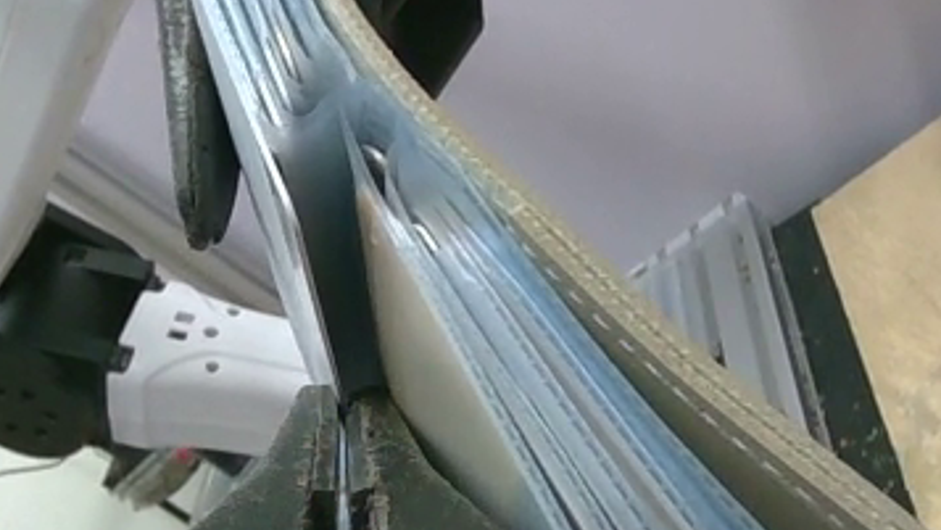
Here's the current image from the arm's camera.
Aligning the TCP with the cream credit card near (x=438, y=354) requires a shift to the right.
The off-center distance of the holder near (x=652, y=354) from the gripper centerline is 1.3 inches right.
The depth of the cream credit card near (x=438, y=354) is 4.7 inches.
